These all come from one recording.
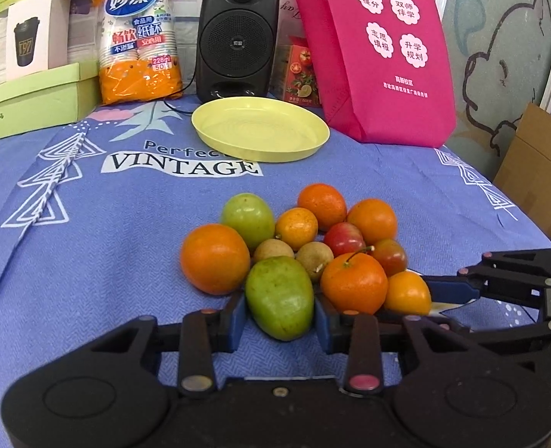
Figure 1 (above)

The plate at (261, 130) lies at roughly 0.377 meters from the camera.
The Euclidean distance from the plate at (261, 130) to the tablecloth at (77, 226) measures 0.268 meters.
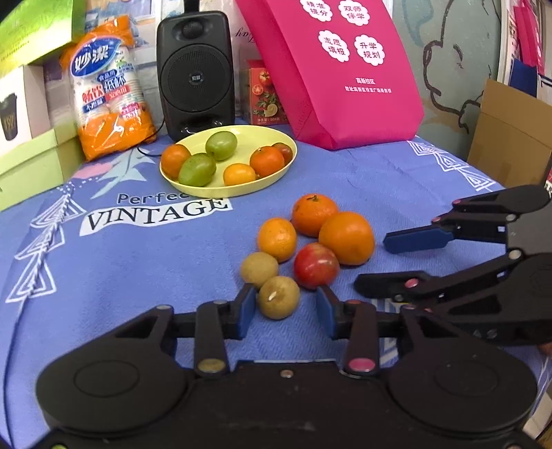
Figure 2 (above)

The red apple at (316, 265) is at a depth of 0.160 meters.
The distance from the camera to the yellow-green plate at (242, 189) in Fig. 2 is 0.265 meters.
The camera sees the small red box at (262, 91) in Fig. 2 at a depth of 0.411 meters.
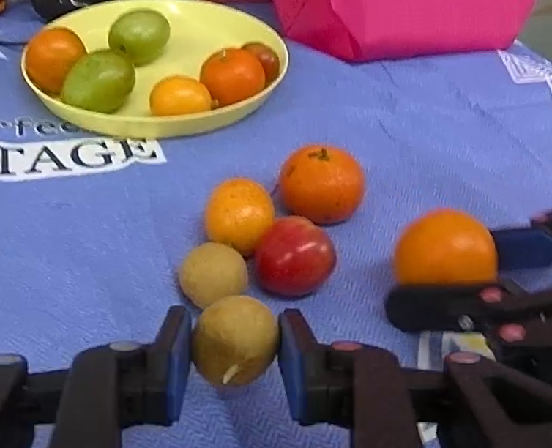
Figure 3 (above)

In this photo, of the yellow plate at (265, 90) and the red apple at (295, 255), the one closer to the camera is the red apple.
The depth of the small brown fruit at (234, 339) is 0.142 meters.
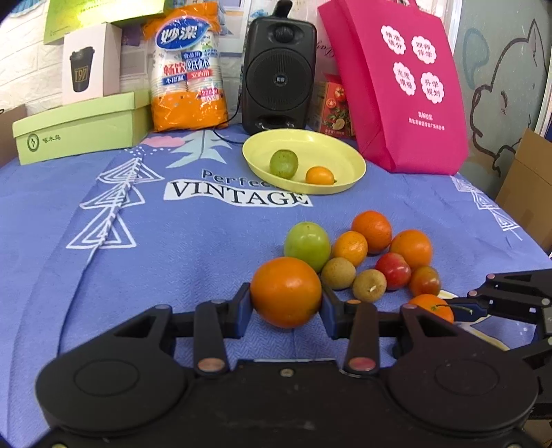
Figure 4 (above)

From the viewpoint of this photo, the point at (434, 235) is 0.278 meters away.
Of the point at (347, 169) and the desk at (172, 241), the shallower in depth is the desk at (172, 241).
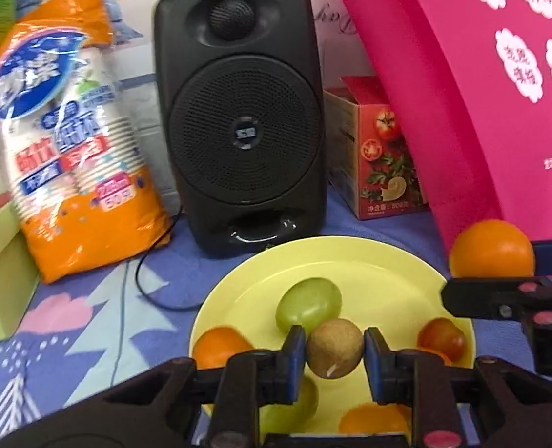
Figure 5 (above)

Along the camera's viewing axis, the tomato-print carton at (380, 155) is 0.310 meters out.
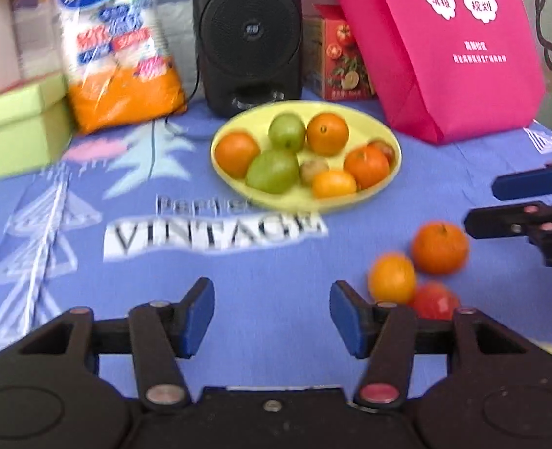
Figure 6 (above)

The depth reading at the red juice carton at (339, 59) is 0.430 meters.
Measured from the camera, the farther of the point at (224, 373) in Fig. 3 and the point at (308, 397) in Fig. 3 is the point at (224, 373) in Fig. 3.
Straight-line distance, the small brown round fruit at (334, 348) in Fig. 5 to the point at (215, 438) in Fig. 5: 0.080 meters.
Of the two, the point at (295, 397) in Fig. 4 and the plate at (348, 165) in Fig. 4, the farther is the plate at (348, 165) in Fig. 4.
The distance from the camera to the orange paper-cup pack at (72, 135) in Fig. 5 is 0.279 meters.
